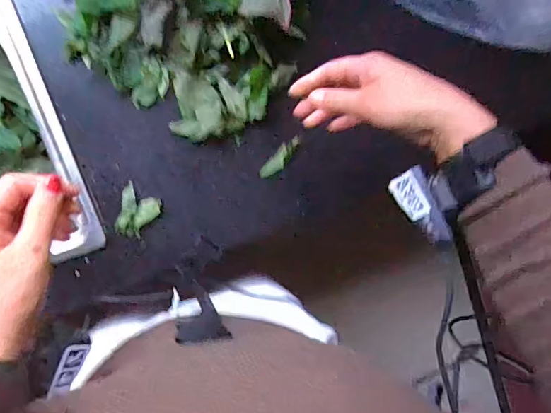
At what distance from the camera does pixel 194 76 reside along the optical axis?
19.64 inches

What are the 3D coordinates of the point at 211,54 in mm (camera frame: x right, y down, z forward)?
(-75, -176, 490)

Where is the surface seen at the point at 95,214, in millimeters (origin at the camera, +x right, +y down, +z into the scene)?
(-218, 10, 506)

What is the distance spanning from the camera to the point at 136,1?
0.449 m

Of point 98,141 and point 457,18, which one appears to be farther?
point 457,18

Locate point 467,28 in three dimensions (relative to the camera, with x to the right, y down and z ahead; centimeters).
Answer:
(25.0, -23.3, 57.9)

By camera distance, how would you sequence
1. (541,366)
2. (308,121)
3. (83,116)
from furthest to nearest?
(83,116) > (308,121) > (541,366)

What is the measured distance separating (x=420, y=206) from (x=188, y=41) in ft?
1.012

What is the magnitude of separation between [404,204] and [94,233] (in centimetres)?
35.8

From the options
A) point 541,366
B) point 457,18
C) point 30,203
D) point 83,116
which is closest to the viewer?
point 30,203

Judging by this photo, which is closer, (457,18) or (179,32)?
(179,32)

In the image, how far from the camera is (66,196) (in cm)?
30.0

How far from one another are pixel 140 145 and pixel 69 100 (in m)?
0.093

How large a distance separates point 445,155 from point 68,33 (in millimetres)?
418

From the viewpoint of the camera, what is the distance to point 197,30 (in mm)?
472

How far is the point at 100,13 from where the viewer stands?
0.449m

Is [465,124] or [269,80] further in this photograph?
[269,80]

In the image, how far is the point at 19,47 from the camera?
1.520ft

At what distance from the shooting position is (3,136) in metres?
0.535

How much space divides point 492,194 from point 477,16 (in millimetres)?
357

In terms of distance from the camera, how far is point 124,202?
0.509 meters

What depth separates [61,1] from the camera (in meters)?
0.467

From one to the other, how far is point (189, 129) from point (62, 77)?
0.154 m
